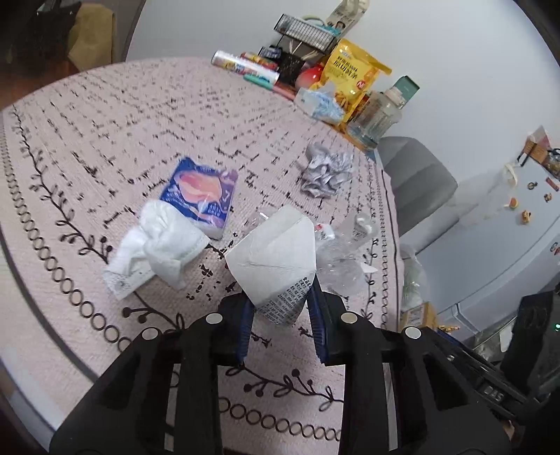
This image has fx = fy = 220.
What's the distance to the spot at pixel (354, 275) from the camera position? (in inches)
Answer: I'd estimate 7.2 in.
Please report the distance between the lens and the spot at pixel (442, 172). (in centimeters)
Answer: 69.6 cm or so.
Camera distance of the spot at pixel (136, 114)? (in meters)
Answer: I'd estimate 0.202 m.
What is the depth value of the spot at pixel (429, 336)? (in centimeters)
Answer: The camera is 6.1 cm from the spot at pixel (429, 336).
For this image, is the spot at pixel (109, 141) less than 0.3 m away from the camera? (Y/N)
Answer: Y
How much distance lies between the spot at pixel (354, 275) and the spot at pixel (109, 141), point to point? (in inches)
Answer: Best guess: 10.9 in.
